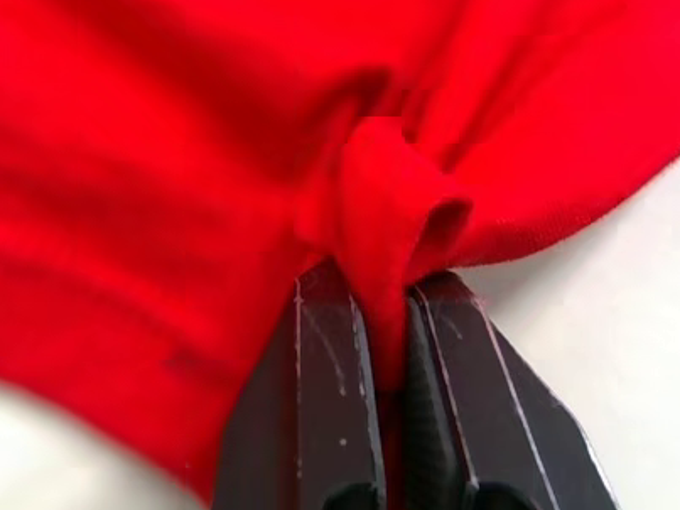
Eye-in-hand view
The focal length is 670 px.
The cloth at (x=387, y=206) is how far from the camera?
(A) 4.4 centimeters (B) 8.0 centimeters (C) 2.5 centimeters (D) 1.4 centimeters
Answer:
B
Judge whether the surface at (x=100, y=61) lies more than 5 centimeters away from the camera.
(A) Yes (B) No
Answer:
A
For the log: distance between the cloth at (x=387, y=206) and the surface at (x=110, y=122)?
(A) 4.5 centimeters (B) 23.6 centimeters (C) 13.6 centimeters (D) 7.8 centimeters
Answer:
A
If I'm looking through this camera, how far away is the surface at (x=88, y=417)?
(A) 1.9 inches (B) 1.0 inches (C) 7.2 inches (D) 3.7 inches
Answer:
D
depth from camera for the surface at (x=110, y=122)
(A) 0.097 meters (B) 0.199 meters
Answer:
A
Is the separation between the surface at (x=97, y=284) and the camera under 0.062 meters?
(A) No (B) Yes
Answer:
A
